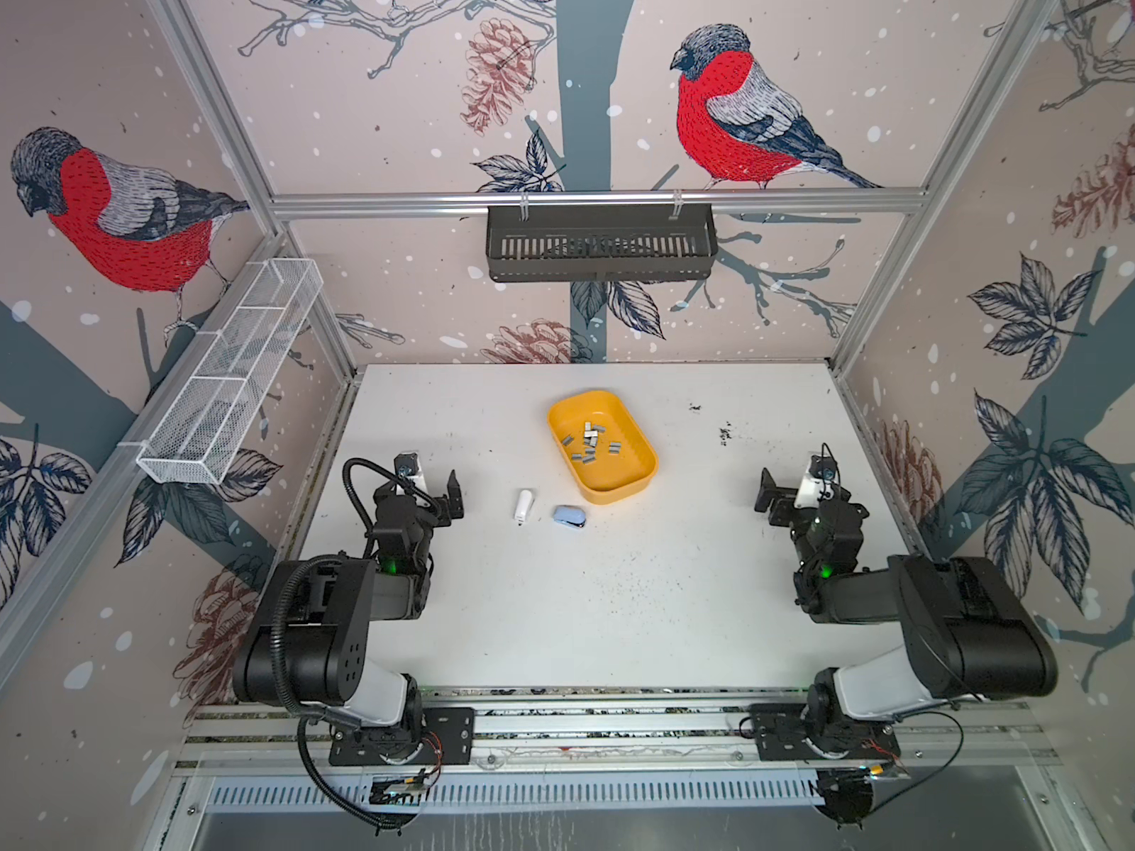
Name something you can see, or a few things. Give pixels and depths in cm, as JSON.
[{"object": "aluminium mounting rail", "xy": [664, 747], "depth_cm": 74.3}, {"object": "black wire basket shelf", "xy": [542, 247], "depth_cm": 108.1}, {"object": "white wire mesh shelf", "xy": [198, 434], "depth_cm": 71.9}, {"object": "yellow plastic tray", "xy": [608, 454], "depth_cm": 107.8}]
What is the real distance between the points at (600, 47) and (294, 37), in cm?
45.9
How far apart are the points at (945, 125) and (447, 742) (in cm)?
125.3
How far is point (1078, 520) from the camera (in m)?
0.67
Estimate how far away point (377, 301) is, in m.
1.13
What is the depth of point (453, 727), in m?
0.75
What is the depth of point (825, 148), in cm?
89.8
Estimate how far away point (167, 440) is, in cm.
67.8
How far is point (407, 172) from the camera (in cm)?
91.8
